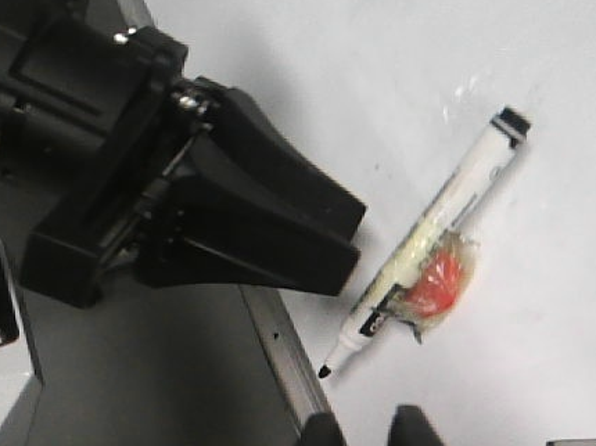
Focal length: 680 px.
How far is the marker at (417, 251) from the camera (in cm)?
29.5
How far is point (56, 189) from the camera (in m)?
0.231
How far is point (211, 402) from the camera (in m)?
1.210
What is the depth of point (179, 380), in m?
1.242
